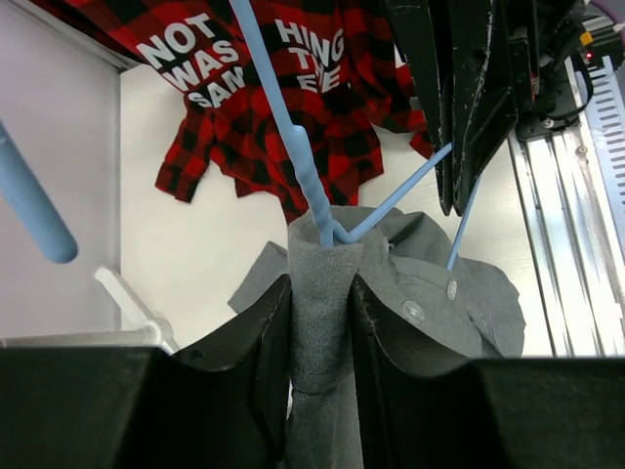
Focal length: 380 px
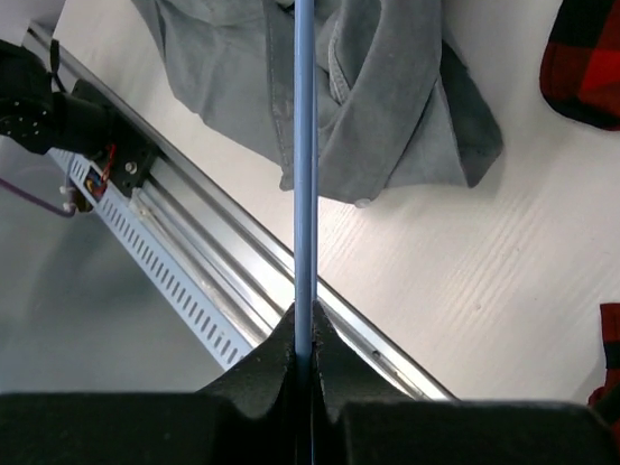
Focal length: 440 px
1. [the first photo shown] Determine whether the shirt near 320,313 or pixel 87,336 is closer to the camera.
The shirt near 320,313.
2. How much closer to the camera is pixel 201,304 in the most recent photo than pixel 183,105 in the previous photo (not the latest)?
0.315 metres.
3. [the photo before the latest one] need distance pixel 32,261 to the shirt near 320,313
Approximately 0.693 metres.
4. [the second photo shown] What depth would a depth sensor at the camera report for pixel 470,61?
Approximately 0.306 metres.
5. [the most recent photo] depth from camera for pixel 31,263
Approximately 0.621 metres.
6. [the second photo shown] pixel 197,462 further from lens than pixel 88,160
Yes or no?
No.
